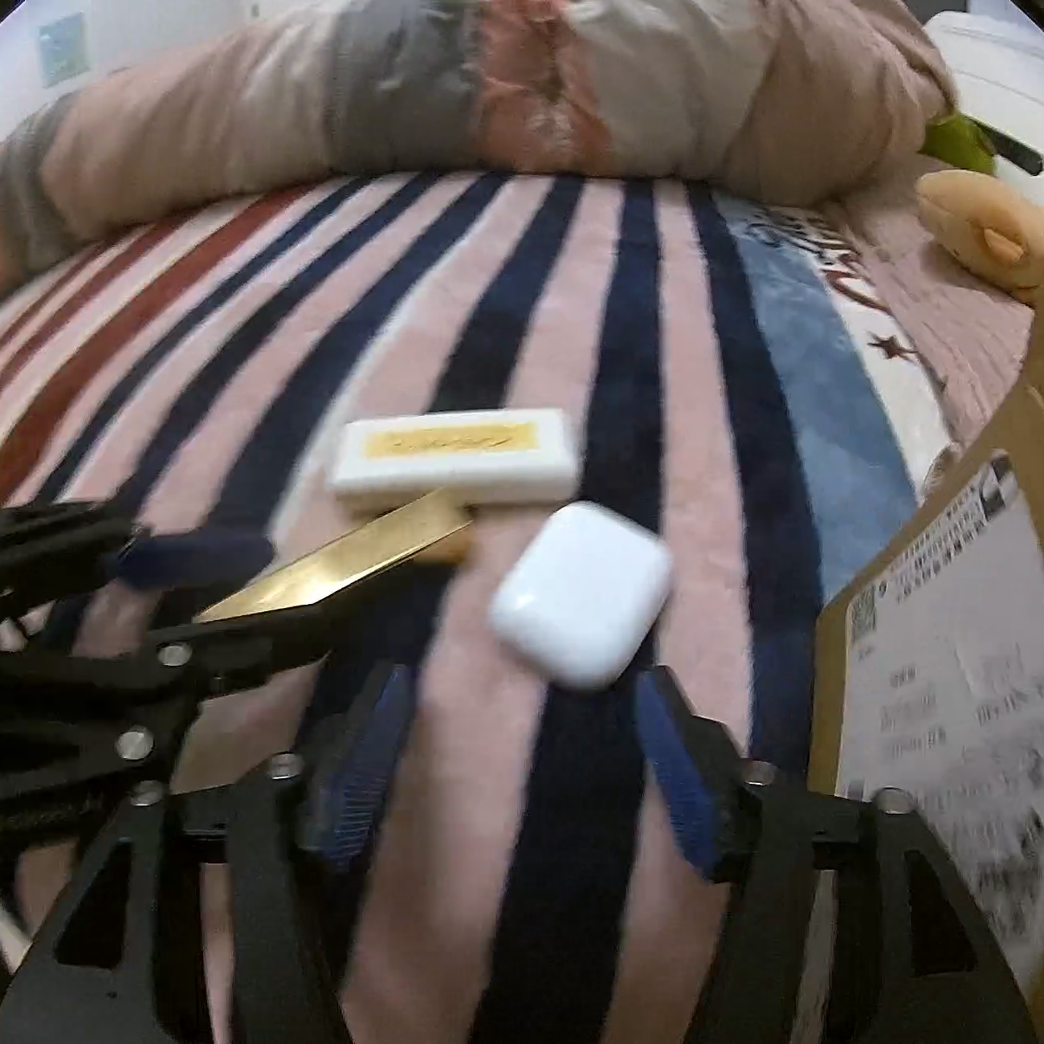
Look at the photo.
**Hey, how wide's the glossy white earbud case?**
about 1.7 inches

